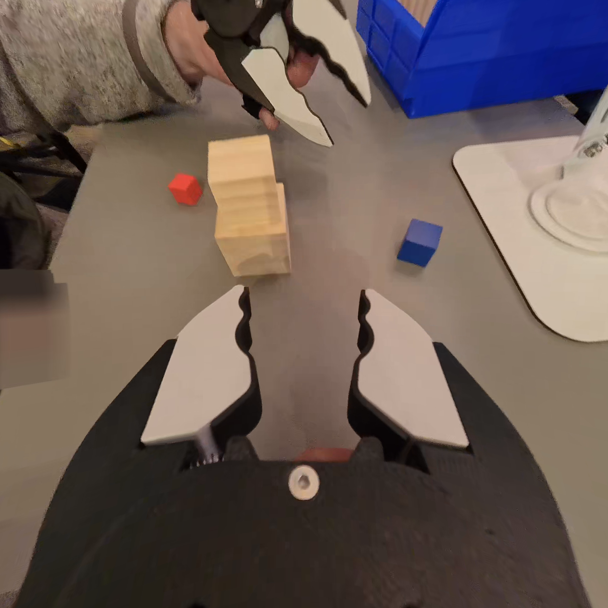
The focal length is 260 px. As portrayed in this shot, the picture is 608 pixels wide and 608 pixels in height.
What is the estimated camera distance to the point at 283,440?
0.166 m

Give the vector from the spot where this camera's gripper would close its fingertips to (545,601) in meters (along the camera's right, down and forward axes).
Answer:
(0.036, 0.052, -0.107)

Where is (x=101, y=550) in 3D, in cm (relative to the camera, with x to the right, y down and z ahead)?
(-3.3, 4.0, 4.2)

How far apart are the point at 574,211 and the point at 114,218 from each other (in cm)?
43.7

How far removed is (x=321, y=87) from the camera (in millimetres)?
362

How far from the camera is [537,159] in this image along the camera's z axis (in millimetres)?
269

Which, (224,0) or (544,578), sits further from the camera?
(224,0)

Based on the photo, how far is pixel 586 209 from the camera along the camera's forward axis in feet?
0.740

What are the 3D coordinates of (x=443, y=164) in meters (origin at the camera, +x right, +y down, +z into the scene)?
(0.152, -0.152, 0.278)

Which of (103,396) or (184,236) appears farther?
(184,236)

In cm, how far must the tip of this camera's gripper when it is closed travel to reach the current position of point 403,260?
12.1

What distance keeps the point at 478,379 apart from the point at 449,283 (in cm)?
7.8

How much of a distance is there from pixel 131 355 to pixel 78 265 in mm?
116

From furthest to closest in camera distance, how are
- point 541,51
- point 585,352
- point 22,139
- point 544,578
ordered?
point 22,139 → point 541,51 → point 585,352 → point 544,578

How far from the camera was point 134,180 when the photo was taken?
0.289 meters

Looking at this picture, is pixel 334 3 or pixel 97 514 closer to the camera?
pixel 97 514

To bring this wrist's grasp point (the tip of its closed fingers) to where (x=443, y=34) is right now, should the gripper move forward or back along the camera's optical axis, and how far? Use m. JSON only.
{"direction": "forward", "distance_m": 0.097}

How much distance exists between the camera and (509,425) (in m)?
0.065

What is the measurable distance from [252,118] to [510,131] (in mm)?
313

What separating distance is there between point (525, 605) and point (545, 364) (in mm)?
198

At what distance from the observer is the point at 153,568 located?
40mm

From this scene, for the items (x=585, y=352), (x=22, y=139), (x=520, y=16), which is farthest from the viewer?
(x=22, y=139)

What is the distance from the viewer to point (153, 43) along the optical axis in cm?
25.9

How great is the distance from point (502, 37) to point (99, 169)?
452 millimetres

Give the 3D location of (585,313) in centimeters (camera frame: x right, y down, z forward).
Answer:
(21.1, 0.7, 19.1)

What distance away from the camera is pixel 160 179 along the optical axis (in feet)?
0.942

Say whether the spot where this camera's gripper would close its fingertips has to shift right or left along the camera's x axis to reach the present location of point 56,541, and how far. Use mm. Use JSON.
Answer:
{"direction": "left", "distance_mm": 44}
